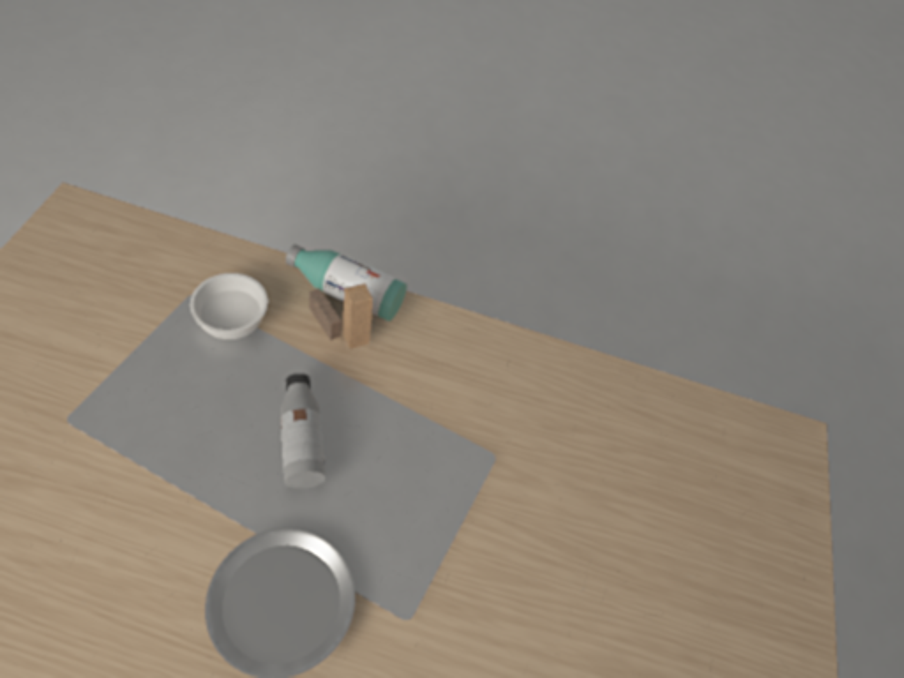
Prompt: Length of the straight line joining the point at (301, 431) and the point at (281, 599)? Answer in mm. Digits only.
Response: 181

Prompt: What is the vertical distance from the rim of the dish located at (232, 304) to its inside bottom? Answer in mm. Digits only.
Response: 23

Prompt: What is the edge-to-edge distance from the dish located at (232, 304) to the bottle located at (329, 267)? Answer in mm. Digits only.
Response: 53

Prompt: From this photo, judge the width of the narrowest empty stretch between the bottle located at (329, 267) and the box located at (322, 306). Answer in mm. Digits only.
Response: 9

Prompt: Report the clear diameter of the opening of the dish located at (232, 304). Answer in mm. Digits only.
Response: 89

